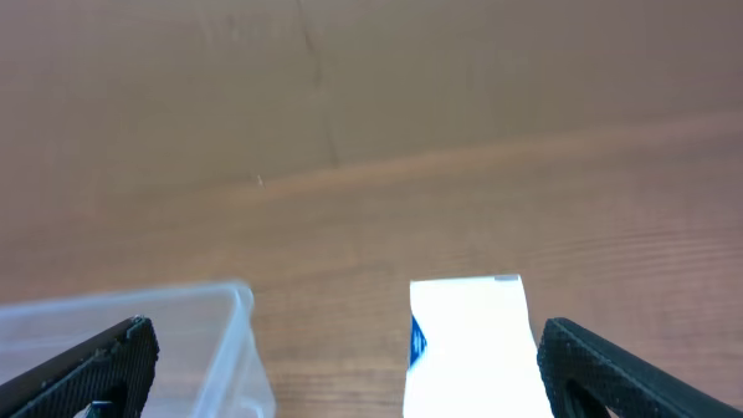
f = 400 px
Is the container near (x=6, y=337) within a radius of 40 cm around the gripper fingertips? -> yes
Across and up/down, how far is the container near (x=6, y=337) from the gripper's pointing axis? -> left: 25.5 cm / down: 15.5 cm
